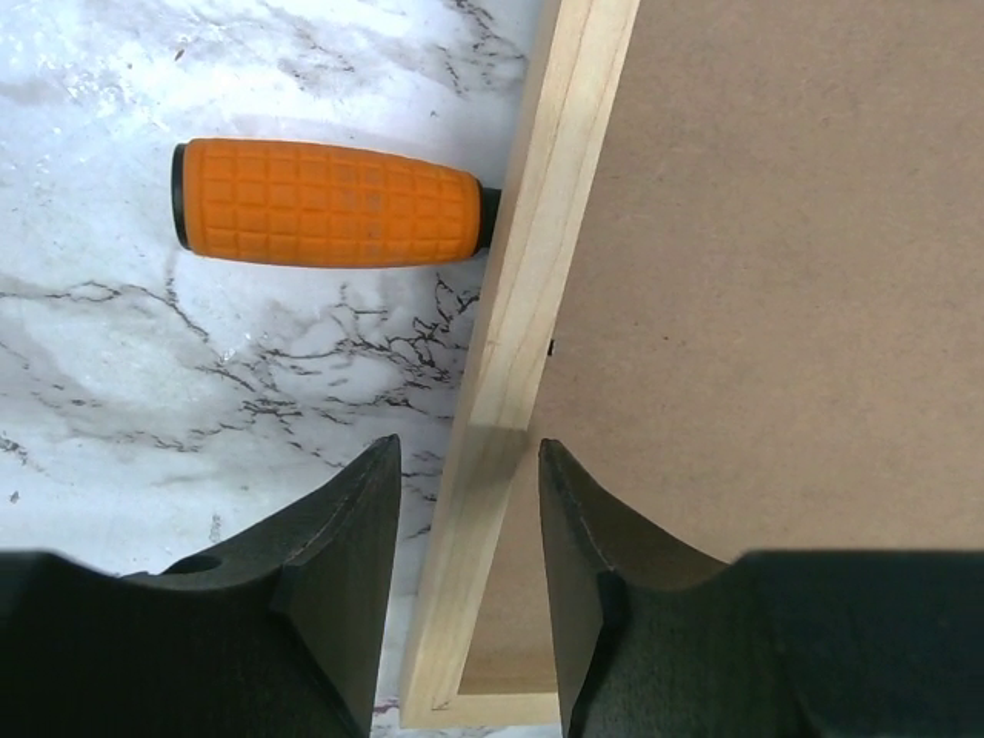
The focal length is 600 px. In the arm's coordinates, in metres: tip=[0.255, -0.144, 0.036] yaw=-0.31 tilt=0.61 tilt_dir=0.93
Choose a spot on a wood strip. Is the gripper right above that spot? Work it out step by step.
Wood strip: pixel (581, 42)
Spot straight below the gripper: (469, 452)
Gap right in the image: about 0.022 m
Gap up in the image: about 0.090 m
Image right, in the arm's axes = (cos(yaw), sin(yaw)) = (cos(-0.31), sin(-0.31)) = (0.952, -0.305)
Image up, in the arm's axes = (-sin(yaw), cos(yaw)) = (0.305, 0.952)
Move = gap right * image right + gap up * image up = 0.022 * (0.952, -0.305) + 0.090 * (0.305, 0.952) = (0.048, 0.079) m
Goal = tip + move = (0.255, -0.144) + (0.048, 0.079) = (0.303, -0.065) m
Distance to move = sqrt(0.048^2 + 0.079^2) = 0.092 m
Lined up (within 0.02 m)? 0.092 >= 0.02, so no
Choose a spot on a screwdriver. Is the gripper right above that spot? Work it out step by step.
Screwdriver: pixel (288, 203)
Spot straight below the gripper: (469, 452)
Gap right in the image: about -0.037 m
Gap up in the image: about 0.060 m
Image right, in the arm's axes = (cos(yaw), sin(yaw)) = (cos(-0.31), sin(-0.31)) = (0.952, -0.305)
Image up, in the arm's axes = (-sin(yaw), cos(yaw)) = (0.305, 0.952)
Move = gap right * image right + gap up * image up = -0.037 * (0.952, -0.305) + 0.060 * (0.305, 0.952) = (-0.017, 0.068) m
Goal = tip + move = (0.255, -0.144) + (-0.017, 0.068) = (0.238, -0.076) m
Distance to move = sqrt((-0.017)^2 + 0.068^2) = 0.070 m
Lined up (within 0.02 m)? 0.070 >= 0.02, so no
